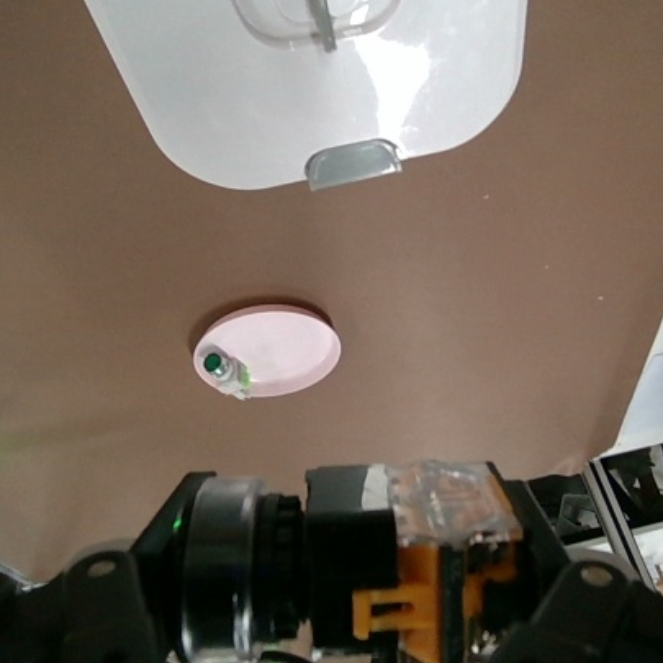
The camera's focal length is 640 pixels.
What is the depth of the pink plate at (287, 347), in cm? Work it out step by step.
Actual size: about 18.2 cm
Opposite edges: (195, 351), (339, 351)
Size in the image = 339 - 195 = 144 px
Distance from the camera = focal length * actual size / size in the image = 640 * 18.2 / 144 = 80.9 cm
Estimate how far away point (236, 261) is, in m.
0.696
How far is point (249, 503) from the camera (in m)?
0.132
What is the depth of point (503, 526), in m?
0.127
